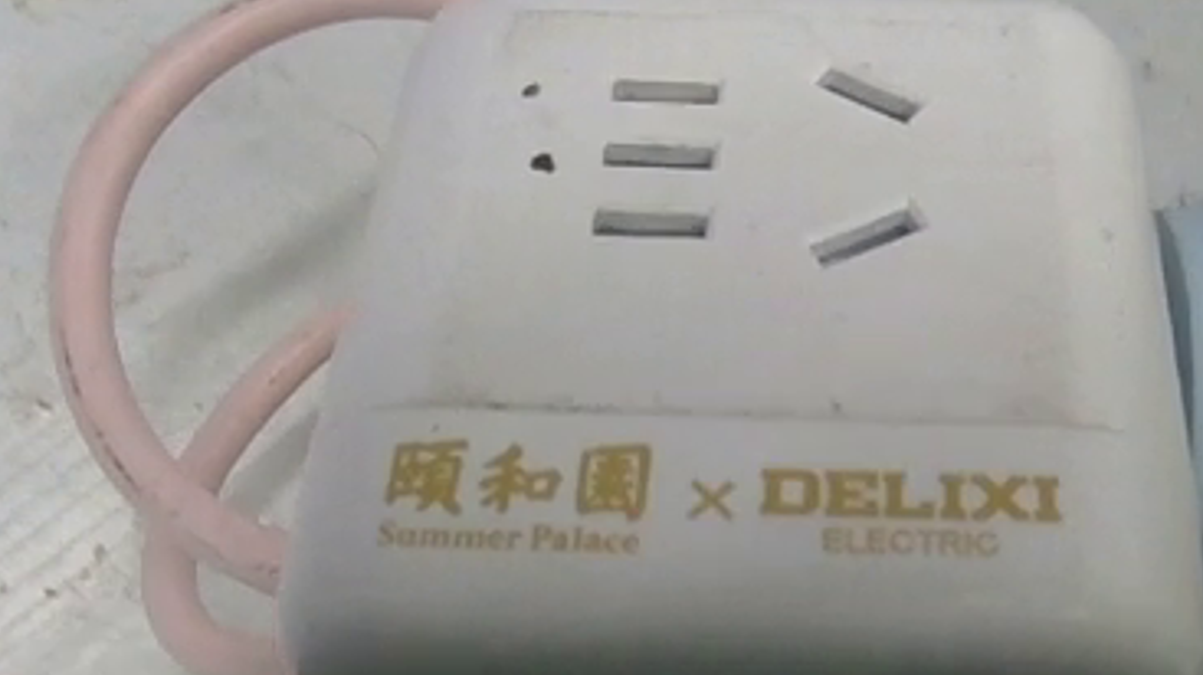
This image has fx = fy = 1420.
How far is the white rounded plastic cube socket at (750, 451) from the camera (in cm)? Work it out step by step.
Actual size: about 5.3 cm
Edges: (316, 440), (1188, 463)
Size in the image = sqrt((1188 - 316)^2 + (463 - 440)^2) = 872 px
Depth = focal length * actual size / size in the image = 1420 * 5.3 / 872 = 8.6 cm
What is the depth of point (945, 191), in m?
0.095
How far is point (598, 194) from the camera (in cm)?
9.4
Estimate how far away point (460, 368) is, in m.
0.086
